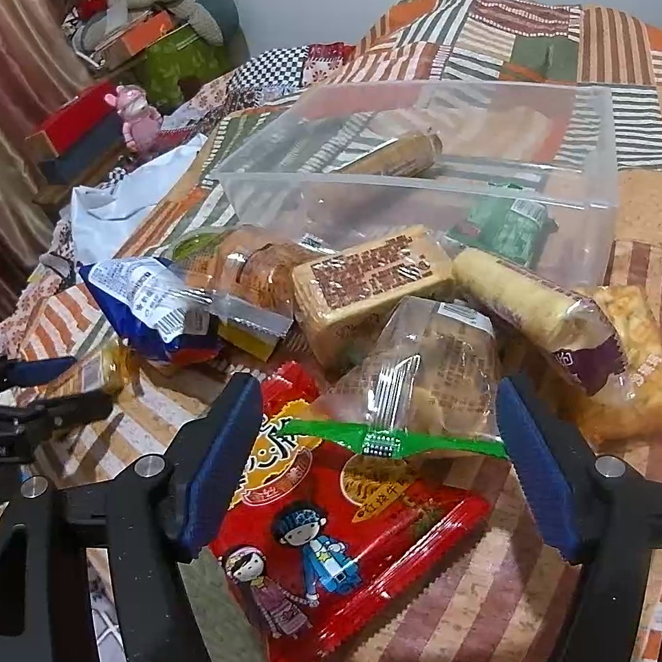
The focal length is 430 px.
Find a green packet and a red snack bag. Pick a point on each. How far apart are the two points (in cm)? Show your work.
Green packet: at (513, 229), depth ≈ 19.8 cm
Red snack bag: at (314, 549), depth ≈ 11.4 cm
Difference across the image ≈ 13.9 cm
Depth difference = 19.8 − 11.4 = 8.4 cm
Total distance = √(difference across the image² + depth difference²) = √(13.9² + 8.4²) = 16.2 cm
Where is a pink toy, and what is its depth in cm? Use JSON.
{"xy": [142, 121], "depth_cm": 94.5}
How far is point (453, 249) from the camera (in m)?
0.221
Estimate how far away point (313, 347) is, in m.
0.192
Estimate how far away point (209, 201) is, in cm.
37.5
